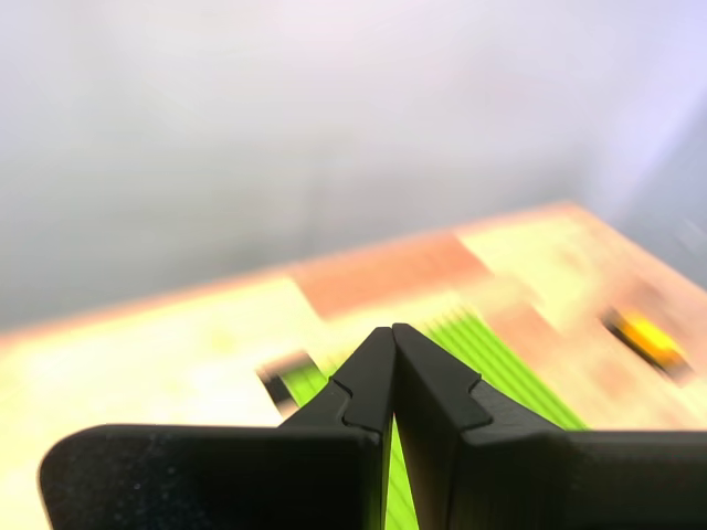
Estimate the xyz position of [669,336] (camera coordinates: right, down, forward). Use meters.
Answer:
(0.440, 0.099, 0.592)

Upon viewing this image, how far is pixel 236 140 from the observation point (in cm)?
95.0

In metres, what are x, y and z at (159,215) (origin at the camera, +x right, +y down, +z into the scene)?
(-0.421, -0.107, 0.955)

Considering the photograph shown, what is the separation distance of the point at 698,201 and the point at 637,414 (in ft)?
6.34

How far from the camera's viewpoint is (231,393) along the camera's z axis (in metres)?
0.38

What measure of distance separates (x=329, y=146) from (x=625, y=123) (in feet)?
4.50

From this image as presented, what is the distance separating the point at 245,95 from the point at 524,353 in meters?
0.73

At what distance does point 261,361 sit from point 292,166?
743mm

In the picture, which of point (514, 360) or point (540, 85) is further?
point (540, 85)

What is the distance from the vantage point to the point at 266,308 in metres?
0.47

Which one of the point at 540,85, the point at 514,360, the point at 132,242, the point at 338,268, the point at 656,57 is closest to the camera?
the point at 514,360

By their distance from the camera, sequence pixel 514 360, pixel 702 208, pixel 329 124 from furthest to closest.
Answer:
pixel 702 208 → pixel 329 124 → pixel 514 360

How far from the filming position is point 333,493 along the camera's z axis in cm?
3.6

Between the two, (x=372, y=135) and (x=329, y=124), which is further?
(x=372, y=135)

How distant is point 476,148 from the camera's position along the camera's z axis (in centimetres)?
140.6

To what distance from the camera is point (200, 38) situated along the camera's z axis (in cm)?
78.4

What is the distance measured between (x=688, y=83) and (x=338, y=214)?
137.1 centimetres

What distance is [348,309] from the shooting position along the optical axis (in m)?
0.49

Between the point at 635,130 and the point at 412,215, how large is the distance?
1.15 metres

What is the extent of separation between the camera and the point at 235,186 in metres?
1.02

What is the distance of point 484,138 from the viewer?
4.569ft

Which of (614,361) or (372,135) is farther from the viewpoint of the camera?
(372,135)

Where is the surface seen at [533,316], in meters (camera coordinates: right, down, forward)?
(0.236, 0.067, 0.559)
